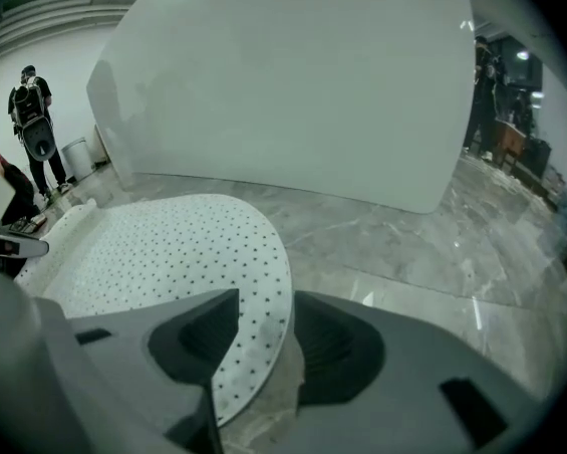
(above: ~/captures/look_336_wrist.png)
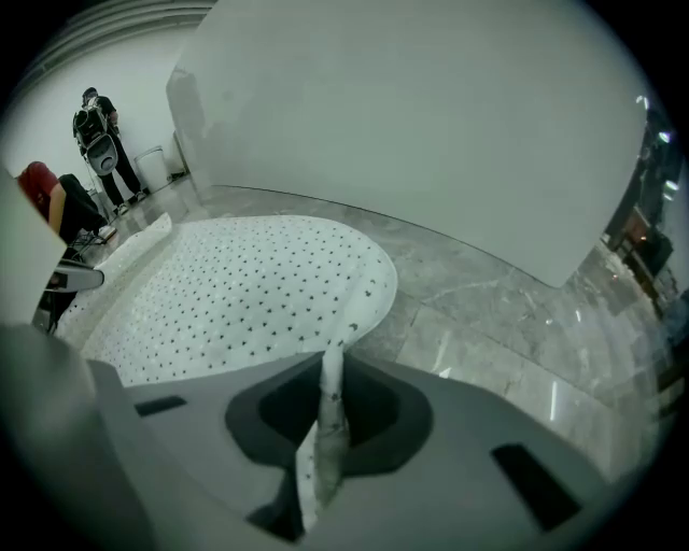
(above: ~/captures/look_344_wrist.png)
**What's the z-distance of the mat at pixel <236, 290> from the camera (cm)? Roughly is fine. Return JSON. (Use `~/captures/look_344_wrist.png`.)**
{"answer_cm": 15}

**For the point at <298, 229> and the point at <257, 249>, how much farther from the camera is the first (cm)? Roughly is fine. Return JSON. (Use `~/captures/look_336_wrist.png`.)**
{"answer_cm": 3}

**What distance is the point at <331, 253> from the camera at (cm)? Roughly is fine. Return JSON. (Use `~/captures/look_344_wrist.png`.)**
{"answer_cm": 18}

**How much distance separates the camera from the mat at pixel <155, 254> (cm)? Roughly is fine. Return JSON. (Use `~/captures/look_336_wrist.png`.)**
{"answer_cm": 16}

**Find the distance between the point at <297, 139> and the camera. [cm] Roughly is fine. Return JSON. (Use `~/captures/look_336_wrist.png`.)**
{"answer_cm": 22}

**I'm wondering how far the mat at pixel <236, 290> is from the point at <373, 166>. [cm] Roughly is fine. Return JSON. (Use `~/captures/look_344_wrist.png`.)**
{"answer_cm": 24}

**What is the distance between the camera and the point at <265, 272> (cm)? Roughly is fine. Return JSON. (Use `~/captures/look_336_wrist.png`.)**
{"answer_cm": 15}

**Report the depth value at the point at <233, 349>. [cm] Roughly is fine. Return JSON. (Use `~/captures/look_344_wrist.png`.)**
{"answer_cm": 12}

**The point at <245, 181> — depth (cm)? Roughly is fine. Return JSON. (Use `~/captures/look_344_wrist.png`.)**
{"answer_cm": 39}

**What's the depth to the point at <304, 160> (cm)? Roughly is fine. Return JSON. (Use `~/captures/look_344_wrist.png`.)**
{"answer_cm": 26}

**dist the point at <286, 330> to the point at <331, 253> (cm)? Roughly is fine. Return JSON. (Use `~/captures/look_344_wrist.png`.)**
{"answer_cm": 9}

